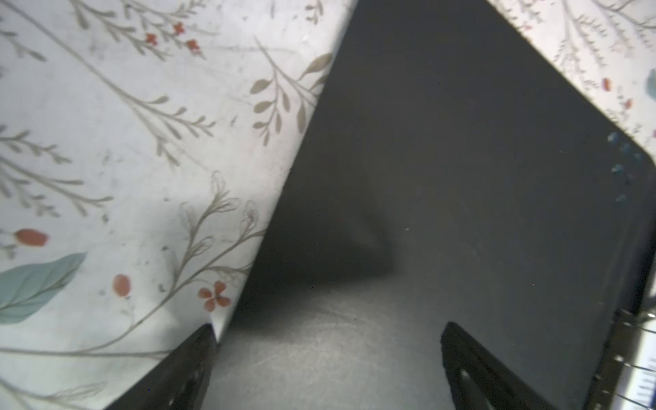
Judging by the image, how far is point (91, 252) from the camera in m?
0.084

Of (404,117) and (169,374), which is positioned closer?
(169,374)

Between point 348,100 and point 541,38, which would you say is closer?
point 348,100

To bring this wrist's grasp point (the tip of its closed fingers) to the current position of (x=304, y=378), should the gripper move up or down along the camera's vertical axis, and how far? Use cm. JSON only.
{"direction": "down", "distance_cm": 2.6}

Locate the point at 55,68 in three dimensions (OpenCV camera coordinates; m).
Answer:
(-0.092, -0.043, 0.077)

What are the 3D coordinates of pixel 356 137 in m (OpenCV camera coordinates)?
(0.013, -0.029, 0.107)

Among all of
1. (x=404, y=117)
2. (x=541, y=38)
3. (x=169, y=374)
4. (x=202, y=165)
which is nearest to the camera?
(x=169, y=374)

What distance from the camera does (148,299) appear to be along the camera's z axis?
9.0 centimetres

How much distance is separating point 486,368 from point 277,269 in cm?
8.0

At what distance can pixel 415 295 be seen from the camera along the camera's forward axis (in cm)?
12.2

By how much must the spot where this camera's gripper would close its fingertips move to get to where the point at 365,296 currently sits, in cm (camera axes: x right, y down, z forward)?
(1.9, -0.8, 2.1)

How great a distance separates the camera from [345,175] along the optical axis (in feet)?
0.352

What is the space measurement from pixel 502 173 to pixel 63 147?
19.9 centimetres

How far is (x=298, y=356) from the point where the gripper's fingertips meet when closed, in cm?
2.5

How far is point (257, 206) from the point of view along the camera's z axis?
9.8cm

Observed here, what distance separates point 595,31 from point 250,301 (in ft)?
0.830

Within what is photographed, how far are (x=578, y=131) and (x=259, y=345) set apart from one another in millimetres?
222

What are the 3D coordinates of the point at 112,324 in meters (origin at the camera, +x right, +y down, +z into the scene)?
(-0.082, 0.042, 0.087)

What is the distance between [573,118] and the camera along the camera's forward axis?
145 millimetres

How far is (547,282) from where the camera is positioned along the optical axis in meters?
0.149

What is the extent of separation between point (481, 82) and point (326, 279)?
127 mm

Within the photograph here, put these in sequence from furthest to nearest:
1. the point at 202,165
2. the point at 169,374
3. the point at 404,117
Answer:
the point at 404,117
the point at 202,165
the point at 169,374

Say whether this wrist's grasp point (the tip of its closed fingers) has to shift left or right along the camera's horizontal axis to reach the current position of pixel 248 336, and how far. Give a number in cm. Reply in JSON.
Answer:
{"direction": "left", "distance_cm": 3.4}

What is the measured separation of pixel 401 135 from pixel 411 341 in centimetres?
10.2

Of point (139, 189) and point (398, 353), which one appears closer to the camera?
point (139, 189)

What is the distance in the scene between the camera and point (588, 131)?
15.0 centimetres

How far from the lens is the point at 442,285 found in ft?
0.416
